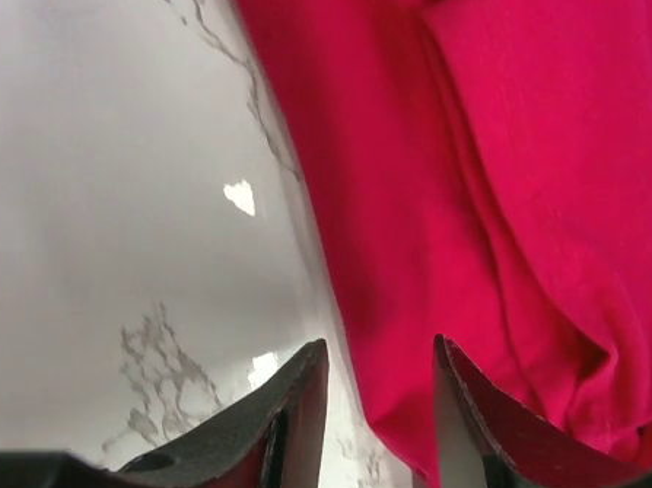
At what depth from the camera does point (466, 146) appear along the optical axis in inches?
6.14

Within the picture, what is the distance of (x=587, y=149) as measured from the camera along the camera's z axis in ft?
0.571

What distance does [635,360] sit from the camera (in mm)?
194

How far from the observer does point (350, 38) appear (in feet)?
0.450

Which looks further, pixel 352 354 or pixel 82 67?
pixel 352 354

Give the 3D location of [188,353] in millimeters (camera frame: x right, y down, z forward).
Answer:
(-34, 27, 144)

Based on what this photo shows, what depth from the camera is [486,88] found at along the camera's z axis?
0.151 meters

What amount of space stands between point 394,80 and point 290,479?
98 millimetres

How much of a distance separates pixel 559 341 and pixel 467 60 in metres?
0.103

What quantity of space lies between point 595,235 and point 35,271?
0.161 meters

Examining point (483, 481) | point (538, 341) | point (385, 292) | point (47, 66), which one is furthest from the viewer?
point (538, 341)

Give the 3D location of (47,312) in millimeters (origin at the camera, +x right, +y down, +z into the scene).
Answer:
(-59, 15, 127)

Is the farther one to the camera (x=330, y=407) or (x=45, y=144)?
(x=330, y=407)

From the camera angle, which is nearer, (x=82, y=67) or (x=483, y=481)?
(x=483, y=481)

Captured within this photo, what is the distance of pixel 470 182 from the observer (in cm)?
16.1

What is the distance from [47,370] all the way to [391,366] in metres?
0.090

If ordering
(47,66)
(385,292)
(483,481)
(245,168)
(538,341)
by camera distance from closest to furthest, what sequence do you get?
1. (483,481)
2. (47,66)
3. (245,168)
4. (385,292)
5. (538,341)

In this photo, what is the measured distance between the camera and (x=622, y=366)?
0.643 feet

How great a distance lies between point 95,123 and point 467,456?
0.315 ft

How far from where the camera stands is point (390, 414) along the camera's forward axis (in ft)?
0.573

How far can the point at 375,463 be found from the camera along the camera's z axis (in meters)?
0.182

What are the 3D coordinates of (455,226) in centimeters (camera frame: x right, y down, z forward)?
(3.8, -0.5, 16.6)

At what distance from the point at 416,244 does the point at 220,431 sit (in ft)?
0.288
